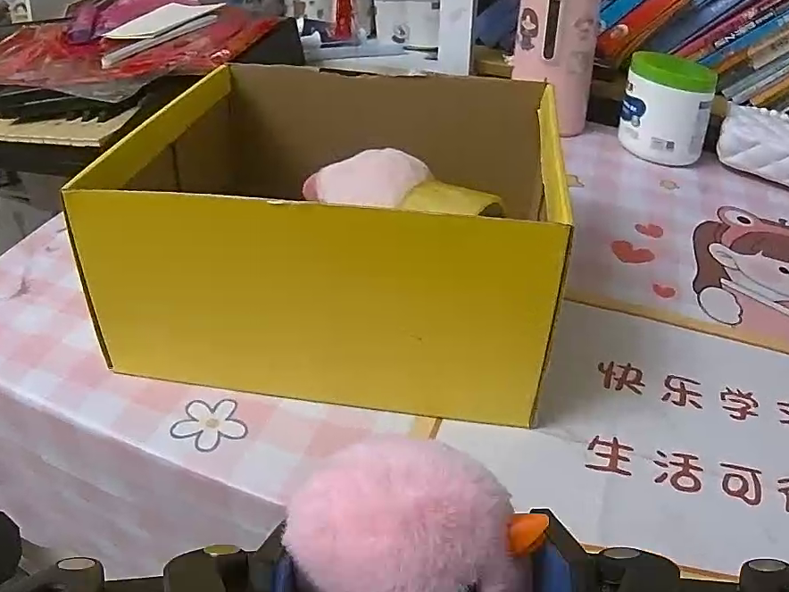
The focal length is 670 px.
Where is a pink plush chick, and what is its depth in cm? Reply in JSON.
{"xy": [409, 546], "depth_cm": 10.3}
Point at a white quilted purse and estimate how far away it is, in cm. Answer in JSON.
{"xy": [766, 144], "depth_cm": 58.9}
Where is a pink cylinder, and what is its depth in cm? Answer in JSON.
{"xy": [558, 23], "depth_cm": 57.9}
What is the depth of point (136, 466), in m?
0.326
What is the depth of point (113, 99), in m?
0.586
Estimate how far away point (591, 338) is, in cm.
40.1
